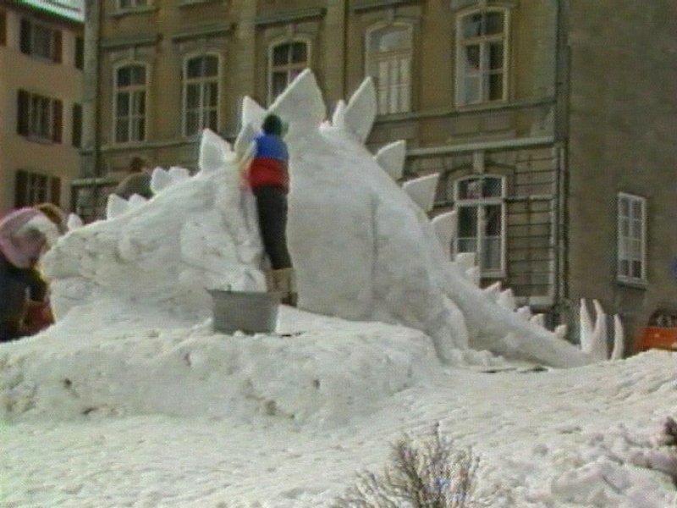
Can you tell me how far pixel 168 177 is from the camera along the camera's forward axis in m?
8.51

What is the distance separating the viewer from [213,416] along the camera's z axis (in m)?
6.38

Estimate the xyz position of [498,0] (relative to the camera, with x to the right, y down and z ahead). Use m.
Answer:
(2.46, -3.89, 24.73)

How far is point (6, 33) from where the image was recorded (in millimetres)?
35031

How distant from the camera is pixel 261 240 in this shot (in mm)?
7785

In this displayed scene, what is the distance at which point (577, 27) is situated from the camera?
77.9ft

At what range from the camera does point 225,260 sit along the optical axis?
7.68 m

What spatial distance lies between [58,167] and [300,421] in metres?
29.5

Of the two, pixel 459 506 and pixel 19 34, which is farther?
pixel 19 34

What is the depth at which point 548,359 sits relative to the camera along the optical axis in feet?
29.2

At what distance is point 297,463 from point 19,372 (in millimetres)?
1565

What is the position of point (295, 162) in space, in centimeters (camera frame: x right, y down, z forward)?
(-22, -48, 847)

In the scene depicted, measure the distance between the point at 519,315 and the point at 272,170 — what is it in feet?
7.18

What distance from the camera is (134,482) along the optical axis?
216 inches

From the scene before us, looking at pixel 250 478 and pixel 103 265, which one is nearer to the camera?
pixel 250 478

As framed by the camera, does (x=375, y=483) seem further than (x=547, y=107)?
No

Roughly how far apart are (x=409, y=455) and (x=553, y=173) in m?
19.0

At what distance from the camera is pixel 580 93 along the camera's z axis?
23.7m

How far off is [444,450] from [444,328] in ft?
11.0

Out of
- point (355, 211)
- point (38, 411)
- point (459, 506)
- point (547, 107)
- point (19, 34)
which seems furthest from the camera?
point (19, 34)

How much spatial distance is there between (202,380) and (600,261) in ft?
58.6

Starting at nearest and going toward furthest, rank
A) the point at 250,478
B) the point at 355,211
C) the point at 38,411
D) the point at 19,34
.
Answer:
the point at 250,478
the point at 38,411
the point at 355,211
the point at 19,34

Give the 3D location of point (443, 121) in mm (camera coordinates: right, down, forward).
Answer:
(1636, -2056, 25000)
